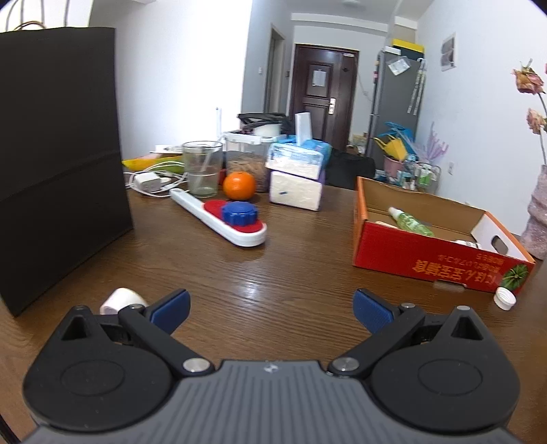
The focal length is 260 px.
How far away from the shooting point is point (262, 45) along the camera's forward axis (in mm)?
2618

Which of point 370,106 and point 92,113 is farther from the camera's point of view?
point 370,106

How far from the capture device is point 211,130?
2.710 metres

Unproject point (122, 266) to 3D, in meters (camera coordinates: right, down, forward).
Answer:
(-0.197, 0.051, 0.293)

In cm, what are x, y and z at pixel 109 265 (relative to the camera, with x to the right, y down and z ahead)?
(-21.9, 5.0, 29.0)

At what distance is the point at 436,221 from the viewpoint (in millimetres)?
485

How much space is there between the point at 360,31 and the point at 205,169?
4744 mm

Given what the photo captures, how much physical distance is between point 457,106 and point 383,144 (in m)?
1.127

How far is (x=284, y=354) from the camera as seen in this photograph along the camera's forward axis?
0.212 metres

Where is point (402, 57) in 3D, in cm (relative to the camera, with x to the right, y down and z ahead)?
(149.4, -196.2, 218.3)

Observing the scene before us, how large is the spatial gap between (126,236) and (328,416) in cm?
39.6

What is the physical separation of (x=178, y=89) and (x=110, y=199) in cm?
289.2

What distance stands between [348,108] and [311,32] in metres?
1.618

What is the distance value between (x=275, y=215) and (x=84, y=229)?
0.322 m

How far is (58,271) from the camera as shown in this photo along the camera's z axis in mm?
241

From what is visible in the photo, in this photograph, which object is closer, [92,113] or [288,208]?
[92,113]

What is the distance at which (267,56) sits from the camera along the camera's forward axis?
2903 mm

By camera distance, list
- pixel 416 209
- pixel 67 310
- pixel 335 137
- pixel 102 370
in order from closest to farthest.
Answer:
1. pixel 102 370
2. pixel 67 310
3. pixel 416 209
4. pixel 335 137

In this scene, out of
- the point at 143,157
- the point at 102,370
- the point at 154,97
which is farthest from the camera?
the point at 154,97

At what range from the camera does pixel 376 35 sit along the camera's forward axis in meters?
3.294

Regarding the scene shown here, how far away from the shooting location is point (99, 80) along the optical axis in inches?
9.55

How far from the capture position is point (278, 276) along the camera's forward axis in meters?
0.314

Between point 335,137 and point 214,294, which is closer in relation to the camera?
point 214,294
